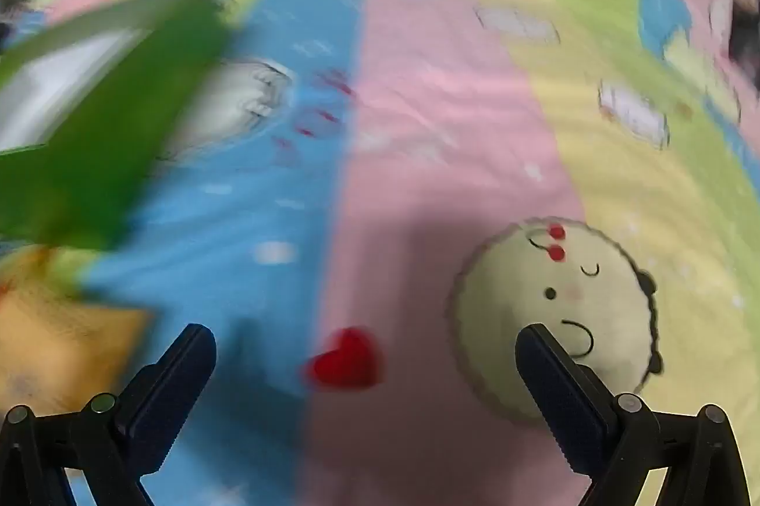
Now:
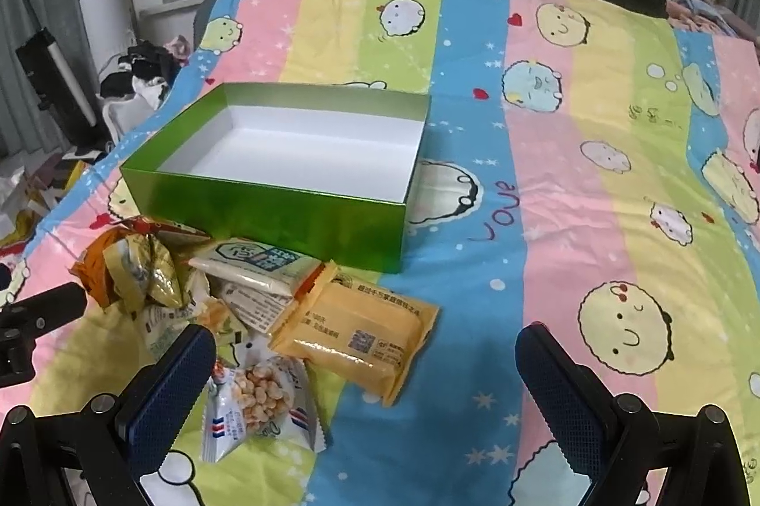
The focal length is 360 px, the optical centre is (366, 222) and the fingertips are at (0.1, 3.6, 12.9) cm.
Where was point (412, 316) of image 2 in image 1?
[76, 345]
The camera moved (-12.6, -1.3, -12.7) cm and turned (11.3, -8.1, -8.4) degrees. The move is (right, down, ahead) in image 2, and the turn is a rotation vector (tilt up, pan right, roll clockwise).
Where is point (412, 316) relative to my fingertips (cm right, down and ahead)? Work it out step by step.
Same point in image 1: (76, 345)
Lens distortion: too large to triangulate
Estimated depth ≈ 22.3 cm
Right of the camera ≈ 2.9 cm
Down from the camera ≈ 6.0 cm
From the fingertips = (right, down, depth) − fingertips = (2.9, 6.0, 22.3) − (0.1, 3.6, 12.9) = (2.8, 2.4, 9.4) cm
Between the fingers? no
